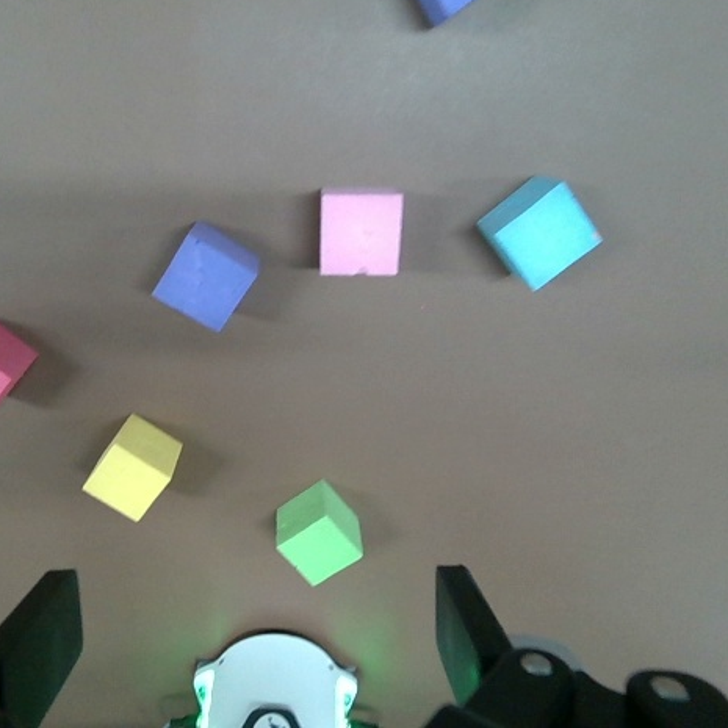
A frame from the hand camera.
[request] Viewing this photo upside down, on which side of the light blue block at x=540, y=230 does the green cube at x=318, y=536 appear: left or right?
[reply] right
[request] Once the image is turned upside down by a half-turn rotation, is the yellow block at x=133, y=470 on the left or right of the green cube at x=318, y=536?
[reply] right
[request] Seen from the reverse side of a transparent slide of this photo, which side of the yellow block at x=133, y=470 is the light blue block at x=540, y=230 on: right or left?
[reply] left
